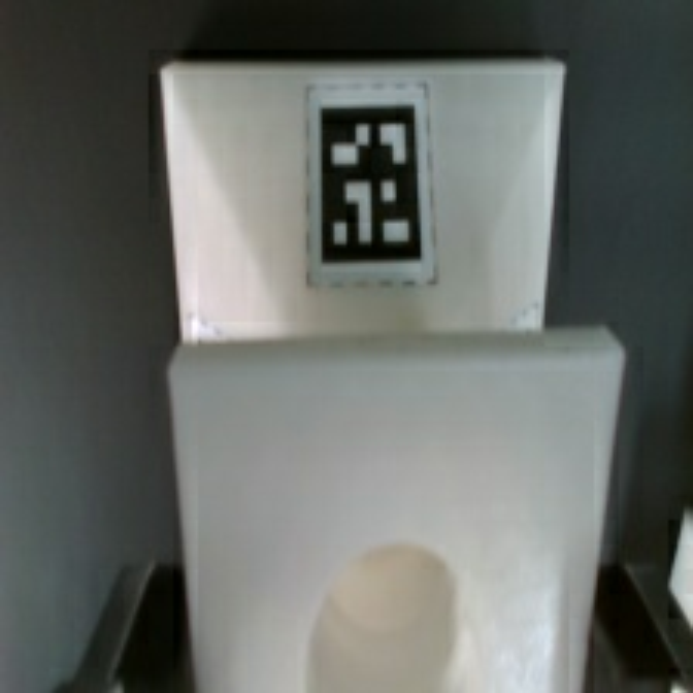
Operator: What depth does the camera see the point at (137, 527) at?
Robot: 14 cm or so.
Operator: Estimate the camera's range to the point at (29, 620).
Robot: I'd estimate 14 cm.
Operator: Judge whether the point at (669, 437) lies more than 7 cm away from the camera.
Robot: Yes
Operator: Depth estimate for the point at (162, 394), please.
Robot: About 13 cm from the camera.
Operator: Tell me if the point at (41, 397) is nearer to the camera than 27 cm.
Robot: Yes
